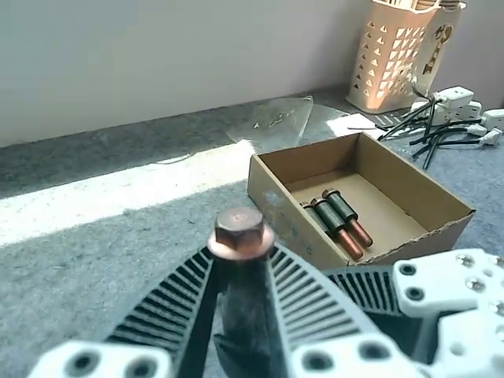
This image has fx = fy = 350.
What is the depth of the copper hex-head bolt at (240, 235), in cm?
10.8
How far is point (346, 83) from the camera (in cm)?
67.2
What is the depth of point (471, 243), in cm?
35.7
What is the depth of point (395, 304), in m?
0.121
